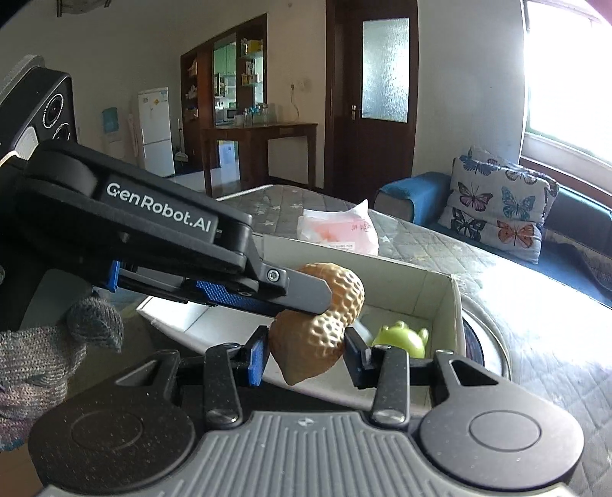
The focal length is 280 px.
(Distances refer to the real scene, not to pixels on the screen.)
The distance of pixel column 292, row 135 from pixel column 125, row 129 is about 3012 millimeters.
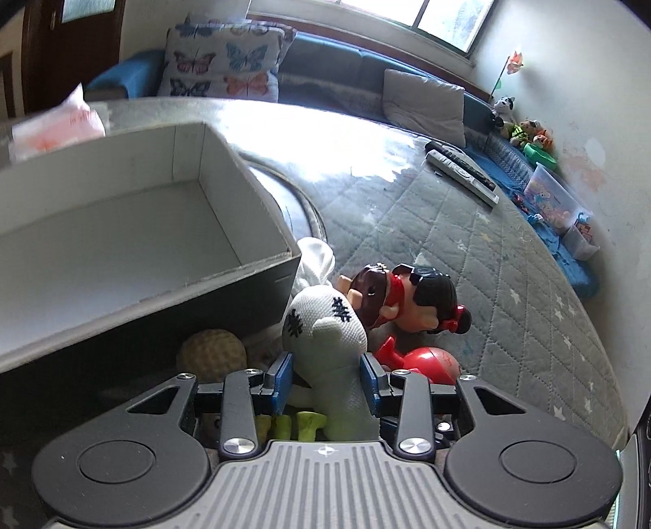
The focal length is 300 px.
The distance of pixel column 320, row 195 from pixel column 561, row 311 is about 376 millimeters.
